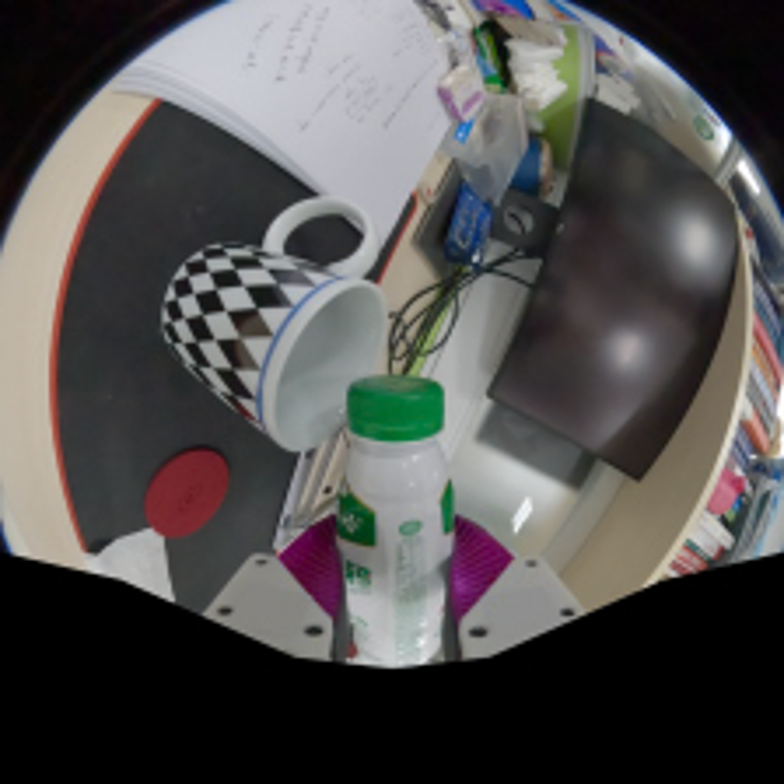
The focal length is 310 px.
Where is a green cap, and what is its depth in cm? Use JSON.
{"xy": [397, 407], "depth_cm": 9.5}
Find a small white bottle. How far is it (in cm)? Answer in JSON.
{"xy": [393, 526], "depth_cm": 9.8}
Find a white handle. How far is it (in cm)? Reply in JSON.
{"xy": [316, 232], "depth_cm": 19.1}
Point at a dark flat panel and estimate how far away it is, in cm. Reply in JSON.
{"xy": [614, 299], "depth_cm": 32.7}
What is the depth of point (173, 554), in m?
0.18
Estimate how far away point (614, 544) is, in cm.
35.1
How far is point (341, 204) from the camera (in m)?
0.13
